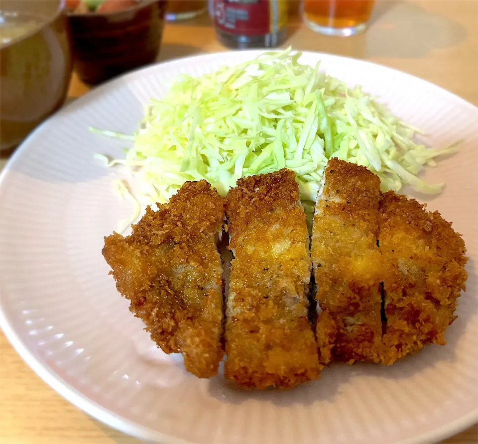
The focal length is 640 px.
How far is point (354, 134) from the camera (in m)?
0.31
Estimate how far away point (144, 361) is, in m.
0.24
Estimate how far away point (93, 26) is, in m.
0.35
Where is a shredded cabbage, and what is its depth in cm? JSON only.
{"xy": [268, 130], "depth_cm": 30.9}
